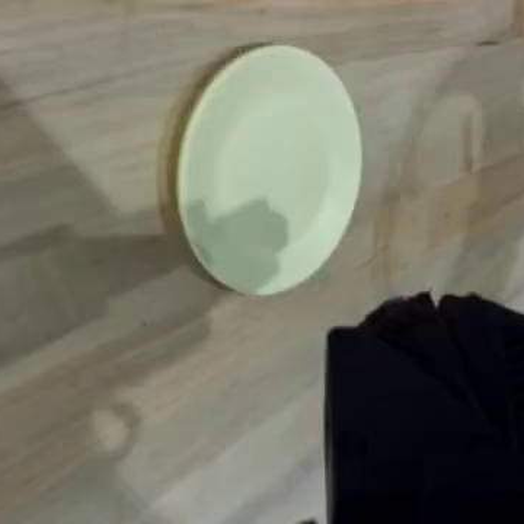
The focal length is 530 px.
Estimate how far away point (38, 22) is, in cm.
16.8
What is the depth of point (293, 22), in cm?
24.2
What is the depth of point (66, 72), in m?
0.177
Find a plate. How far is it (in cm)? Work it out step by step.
Pixel: (268, 166)
Edge pixels: (239, 289), (299, 48)
Apparent size = √((299 − 239)² + (289 − 48)²) = 248 px
True size ≈ 11.3 cm
Distance from the camera = focal length × true size ÷ apparent size = 530 × 11.3 ÷ 248 = 24.1 cm
